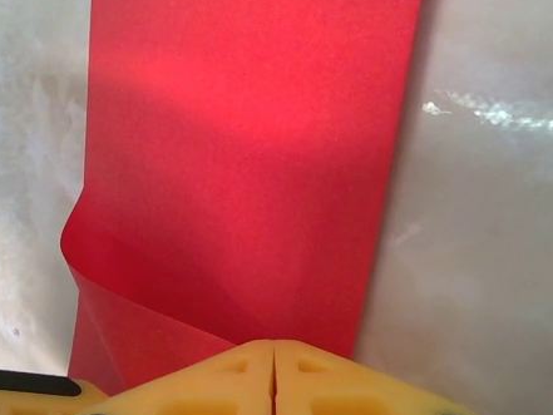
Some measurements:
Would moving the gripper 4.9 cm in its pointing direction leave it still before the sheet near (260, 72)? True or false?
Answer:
false
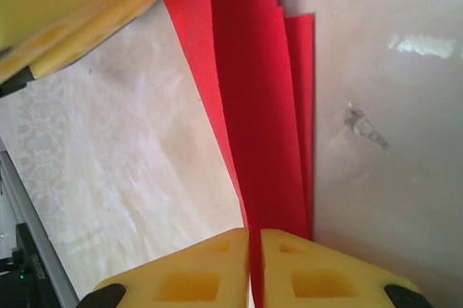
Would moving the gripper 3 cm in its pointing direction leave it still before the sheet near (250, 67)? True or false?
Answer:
false
